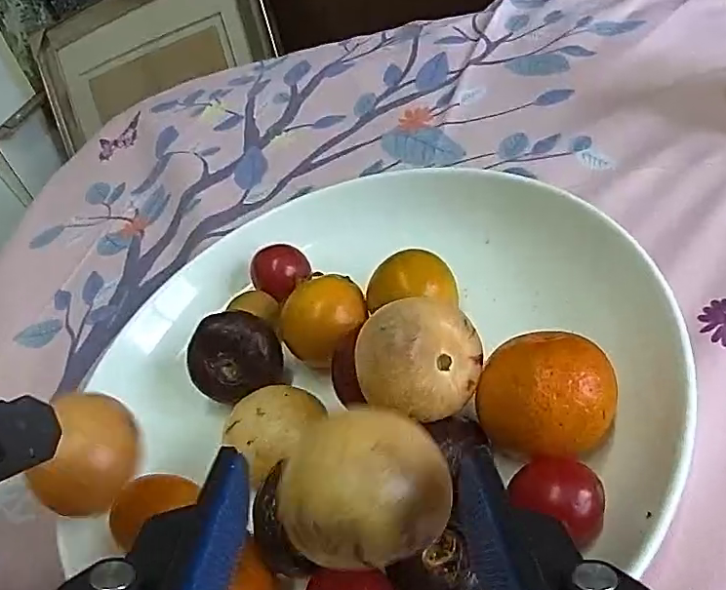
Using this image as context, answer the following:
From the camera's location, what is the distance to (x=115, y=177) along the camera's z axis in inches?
20.71

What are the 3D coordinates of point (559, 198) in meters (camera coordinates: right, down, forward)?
(0.085, -0.042, 0.247)

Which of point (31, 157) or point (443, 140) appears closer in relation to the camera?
point (443, 140)

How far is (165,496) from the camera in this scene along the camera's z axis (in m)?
0.20

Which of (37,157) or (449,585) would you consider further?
(37,157)

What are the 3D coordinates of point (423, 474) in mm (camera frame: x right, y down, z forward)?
(14, 42, 135)

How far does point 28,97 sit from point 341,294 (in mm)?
1456

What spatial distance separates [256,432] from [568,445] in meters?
0.11

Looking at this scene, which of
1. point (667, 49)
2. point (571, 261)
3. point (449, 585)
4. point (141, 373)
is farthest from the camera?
point (667, 49)

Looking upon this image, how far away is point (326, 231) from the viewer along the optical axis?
12.06 inches

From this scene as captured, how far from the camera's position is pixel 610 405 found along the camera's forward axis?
0.570ft

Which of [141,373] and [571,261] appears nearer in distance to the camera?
[571,261]

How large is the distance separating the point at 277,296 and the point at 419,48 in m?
0.28

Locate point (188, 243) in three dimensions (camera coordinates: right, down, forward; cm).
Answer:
(-11.5, -3.5, 38.6)

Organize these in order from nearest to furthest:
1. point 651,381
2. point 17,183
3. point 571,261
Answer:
point 651,381, point 571,261, point 17,183

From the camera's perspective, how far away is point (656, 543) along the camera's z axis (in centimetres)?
13.8

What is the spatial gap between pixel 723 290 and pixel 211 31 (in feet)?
3.70

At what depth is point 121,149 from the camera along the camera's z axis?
569mm

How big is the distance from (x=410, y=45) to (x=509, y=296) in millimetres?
302

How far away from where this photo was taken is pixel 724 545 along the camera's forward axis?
0.16 m

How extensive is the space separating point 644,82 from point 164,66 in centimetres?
109.3

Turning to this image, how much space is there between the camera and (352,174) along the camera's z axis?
0.38 m

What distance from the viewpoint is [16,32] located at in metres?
1.25
